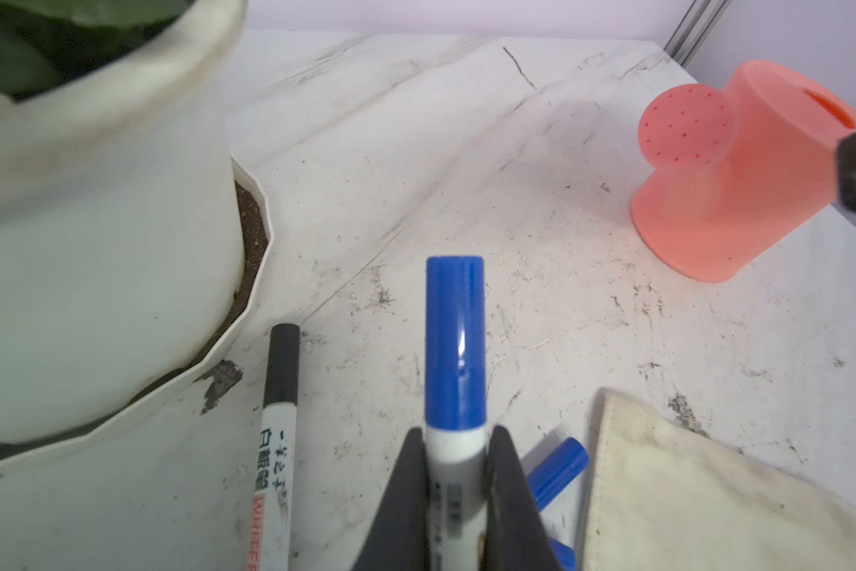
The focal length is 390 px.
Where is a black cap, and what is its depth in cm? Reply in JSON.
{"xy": [281, 382], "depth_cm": 17.3}
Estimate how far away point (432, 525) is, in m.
0.07
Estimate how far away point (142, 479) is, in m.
0.15
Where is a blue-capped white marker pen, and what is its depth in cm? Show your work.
Position in the image: (456, 289)
Edge pixels: (425, 420), (485, 419)
Apparent span = sqrt((485 - 425)^2 + (420 - 419)^2) = 60 px
Physical span ≈ 1.2 cm
Depth = focal length * physical span / apparent span = 390 * 1.2 / 60 = 7.8 cm
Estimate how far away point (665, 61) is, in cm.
53.6
